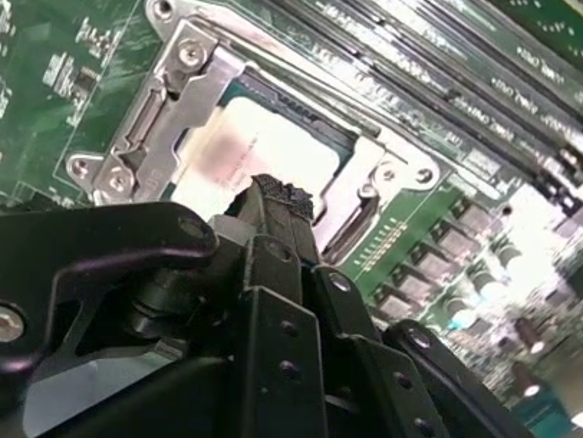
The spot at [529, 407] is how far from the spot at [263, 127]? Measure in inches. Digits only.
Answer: 6.4
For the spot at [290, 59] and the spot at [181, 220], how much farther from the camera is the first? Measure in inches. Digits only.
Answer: 2.1
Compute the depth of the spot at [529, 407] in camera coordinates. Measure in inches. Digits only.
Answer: 9.3
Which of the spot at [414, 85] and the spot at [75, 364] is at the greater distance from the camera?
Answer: spot at [414, 85]
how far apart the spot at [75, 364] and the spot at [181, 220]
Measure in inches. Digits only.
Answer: 1.3
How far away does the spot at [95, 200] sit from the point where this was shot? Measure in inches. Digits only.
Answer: 7.0
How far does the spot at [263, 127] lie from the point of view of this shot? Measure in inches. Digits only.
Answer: 6.6
